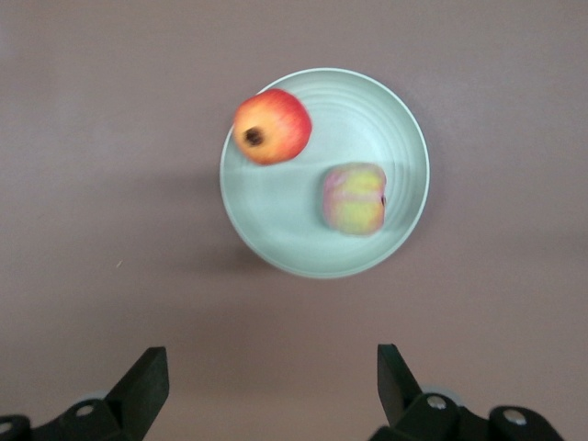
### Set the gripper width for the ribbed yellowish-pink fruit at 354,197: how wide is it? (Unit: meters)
roughly 0.060 meters

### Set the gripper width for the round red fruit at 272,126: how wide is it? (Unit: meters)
roughly 0.071 meters

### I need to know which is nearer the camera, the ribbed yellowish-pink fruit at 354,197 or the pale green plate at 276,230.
The ribbed yellowish-pink fruit is closer to the camera.

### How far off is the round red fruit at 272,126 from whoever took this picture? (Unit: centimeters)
About 31.2 centimeters.

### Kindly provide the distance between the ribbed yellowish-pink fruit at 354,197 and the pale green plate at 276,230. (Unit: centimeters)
About 11.8 centimeters apart.

